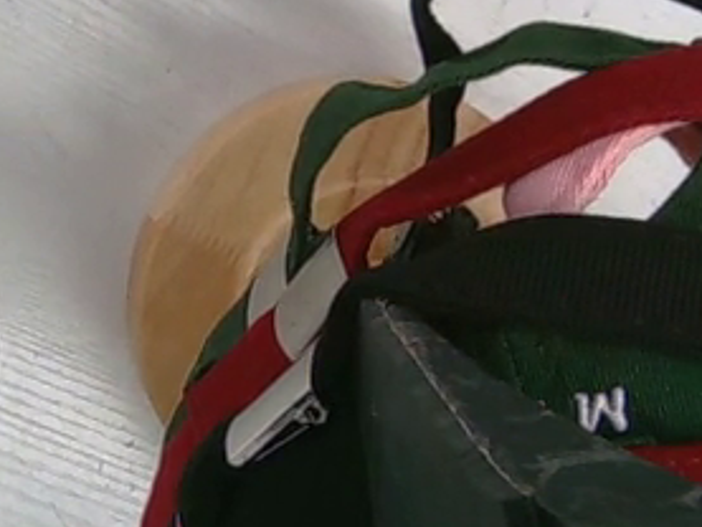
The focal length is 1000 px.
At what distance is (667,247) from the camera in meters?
0.14

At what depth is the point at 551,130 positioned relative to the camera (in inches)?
6.05

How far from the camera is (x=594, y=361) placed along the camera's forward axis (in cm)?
14.2

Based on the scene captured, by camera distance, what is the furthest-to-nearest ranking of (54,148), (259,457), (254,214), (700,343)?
(254,214) > (54,148) > (259,457) > (700,343)

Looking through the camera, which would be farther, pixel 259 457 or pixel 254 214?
pixel 254 214

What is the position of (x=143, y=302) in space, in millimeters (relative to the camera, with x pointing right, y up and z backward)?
(-71, -13, -335)

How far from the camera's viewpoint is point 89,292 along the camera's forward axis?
331 mm

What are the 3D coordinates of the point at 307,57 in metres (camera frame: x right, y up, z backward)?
(-0.015, 0.071, -0.339)

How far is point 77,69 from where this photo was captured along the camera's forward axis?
0.31 meters

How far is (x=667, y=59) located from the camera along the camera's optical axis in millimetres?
156

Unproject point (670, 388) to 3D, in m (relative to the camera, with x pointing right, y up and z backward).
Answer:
(0.042, -0.016, -0.140)

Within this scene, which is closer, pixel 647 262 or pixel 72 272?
pixel 647 262

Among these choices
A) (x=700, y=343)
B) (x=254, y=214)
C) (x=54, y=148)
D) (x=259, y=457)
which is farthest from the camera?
(x=254, y=214)

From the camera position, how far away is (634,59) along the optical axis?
159 mm

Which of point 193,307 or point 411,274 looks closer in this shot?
point 411,274

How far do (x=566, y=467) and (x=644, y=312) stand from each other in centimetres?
5.8

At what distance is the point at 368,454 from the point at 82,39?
0.706 feet

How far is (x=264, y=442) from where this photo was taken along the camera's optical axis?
159 mm

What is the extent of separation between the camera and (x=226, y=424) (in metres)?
0.17

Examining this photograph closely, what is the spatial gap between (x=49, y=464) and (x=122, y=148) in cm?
11.4

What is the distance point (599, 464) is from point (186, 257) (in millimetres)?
260

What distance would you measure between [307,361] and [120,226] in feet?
0.62

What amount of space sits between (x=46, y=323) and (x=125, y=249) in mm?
36
